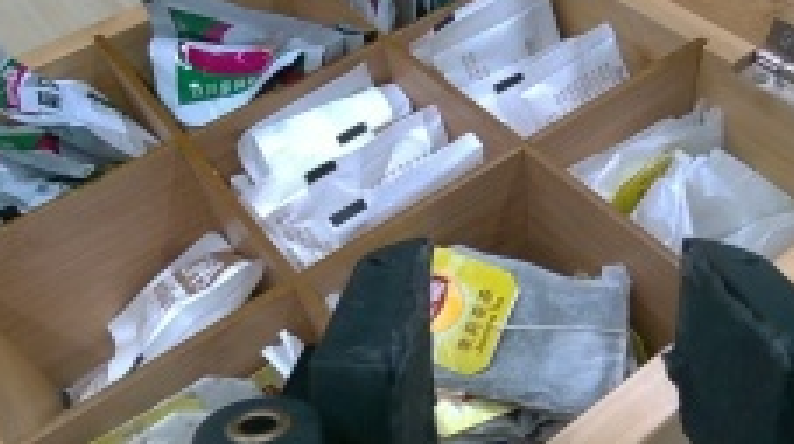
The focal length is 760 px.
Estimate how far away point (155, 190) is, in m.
0.217
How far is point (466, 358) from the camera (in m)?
0.180
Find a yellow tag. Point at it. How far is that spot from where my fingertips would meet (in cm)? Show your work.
Where the fingertips would meet: pixel (548, 291), depth ≈ 11.2 cm
Yellow tag: pixel (470, 298), depth ≈ 18.6 cm
Forward = object depth - fingertip depth = 18.6 - 11.2 = 7.4 cm
Right of the fingertips ≈ -1.3 cm
Down from the fingertips ≈ 0.6 cm
Total distance = √(forward² + right² + down²) = √(7.4² + (-1.3)² + 0.6²) = 7.5 cm
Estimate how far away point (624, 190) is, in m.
0.210
